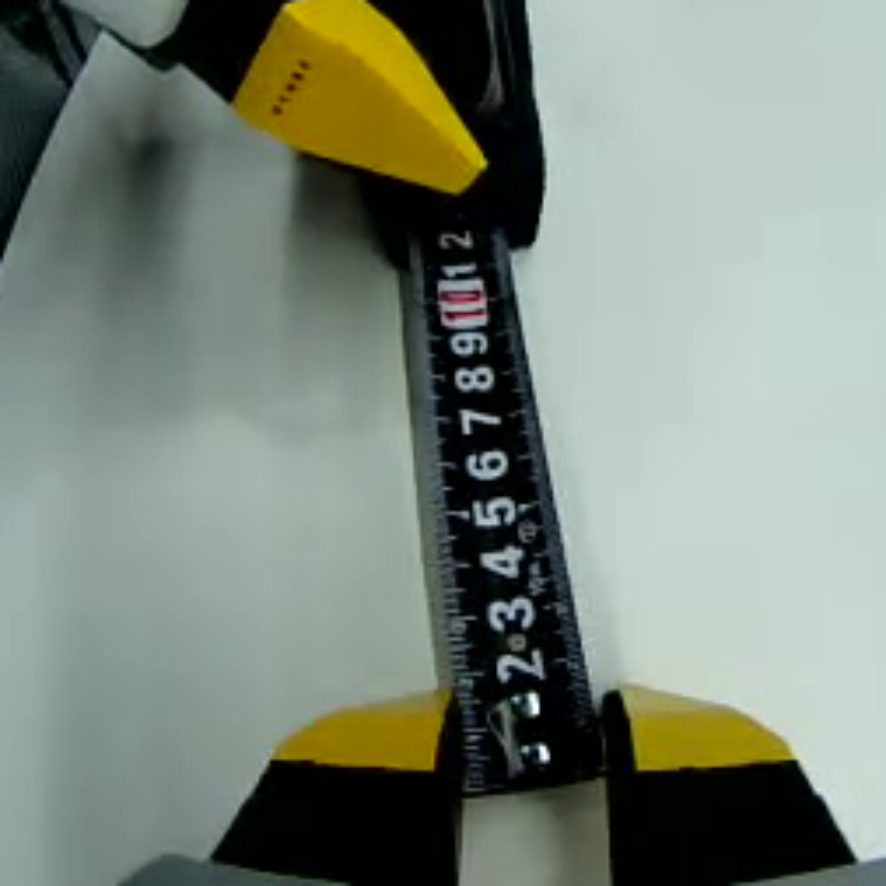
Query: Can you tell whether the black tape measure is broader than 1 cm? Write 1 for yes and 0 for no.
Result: 1
